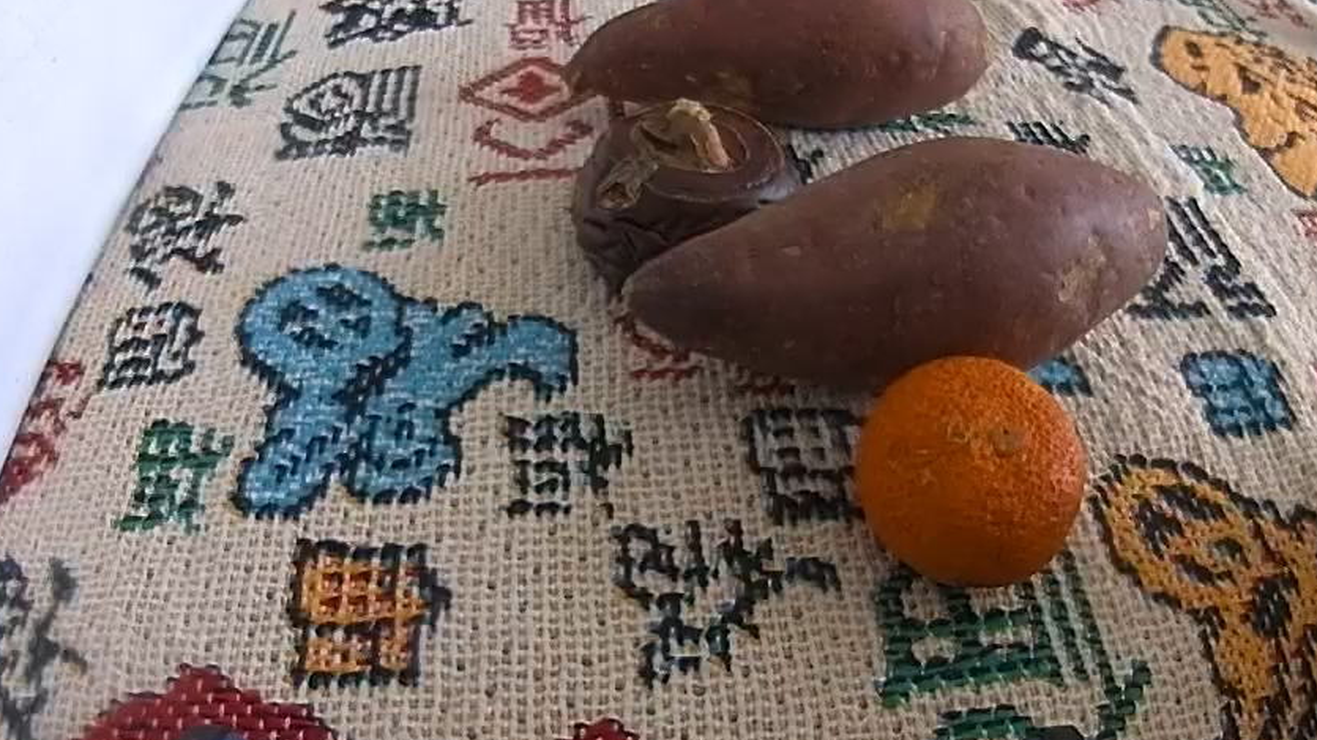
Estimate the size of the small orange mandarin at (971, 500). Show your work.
Physical size ≈ 3.0 cm
Edges: (971, 357), (971, 584)
Size in the image = 584 - 357 = 227 px
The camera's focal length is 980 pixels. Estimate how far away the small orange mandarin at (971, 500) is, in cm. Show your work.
Distance = focal length · physical size / size in the image = 980 · 3.0 / 227 = 13.0 cm
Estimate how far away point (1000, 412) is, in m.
0.12
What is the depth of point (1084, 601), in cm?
12.9
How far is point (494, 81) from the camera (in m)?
0.22
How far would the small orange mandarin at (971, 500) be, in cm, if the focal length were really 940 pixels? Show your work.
Distance = focal length · physical size / size in the image = 940 · 3.0 / 227 = 12.4 cm
